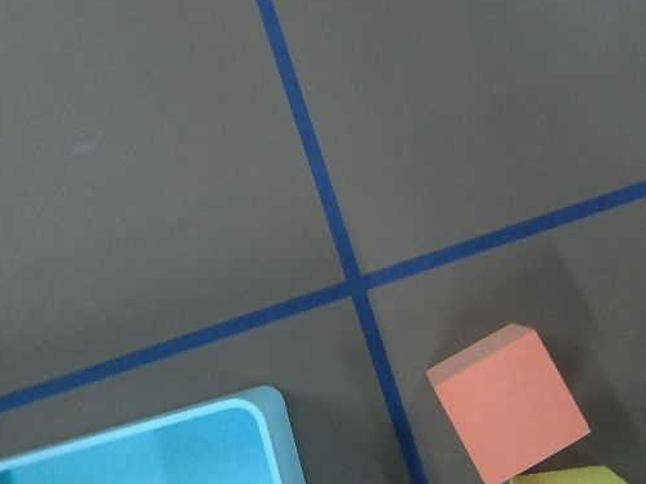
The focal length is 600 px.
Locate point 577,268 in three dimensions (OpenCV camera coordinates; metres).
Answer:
(0.163, 0.017, 0.374)

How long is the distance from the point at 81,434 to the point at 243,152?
21.3 cm

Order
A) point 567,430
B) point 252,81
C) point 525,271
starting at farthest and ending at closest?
point 252,81
point 525,271
point 567,430

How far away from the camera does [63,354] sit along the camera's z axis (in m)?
0.402

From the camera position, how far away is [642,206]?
37.3 centimetres

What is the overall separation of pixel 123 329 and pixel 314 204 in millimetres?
149

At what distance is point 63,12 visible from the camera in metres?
0.417

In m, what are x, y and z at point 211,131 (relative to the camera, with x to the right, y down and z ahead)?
(-0.074, -0.074, 0.402)

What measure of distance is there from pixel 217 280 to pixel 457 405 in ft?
0.567

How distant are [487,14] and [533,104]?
6.8 cm

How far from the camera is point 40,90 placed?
41.5cm

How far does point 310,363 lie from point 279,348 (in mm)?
22

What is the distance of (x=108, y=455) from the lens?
39.3 centimetres

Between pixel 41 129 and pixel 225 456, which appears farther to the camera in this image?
pixel 41 129

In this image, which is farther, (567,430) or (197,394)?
(197,394)

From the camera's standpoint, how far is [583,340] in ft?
1.216

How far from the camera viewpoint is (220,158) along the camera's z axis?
400 mm

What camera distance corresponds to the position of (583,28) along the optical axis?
0.383 meters

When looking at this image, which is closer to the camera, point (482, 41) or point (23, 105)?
point (482, 41)

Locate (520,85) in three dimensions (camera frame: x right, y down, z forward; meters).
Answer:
(0.130, -0.103, 0.385)

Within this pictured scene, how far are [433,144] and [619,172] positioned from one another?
12.1cm

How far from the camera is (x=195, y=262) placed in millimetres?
398

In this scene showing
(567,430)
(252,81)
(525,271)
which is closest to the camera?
(567,430)
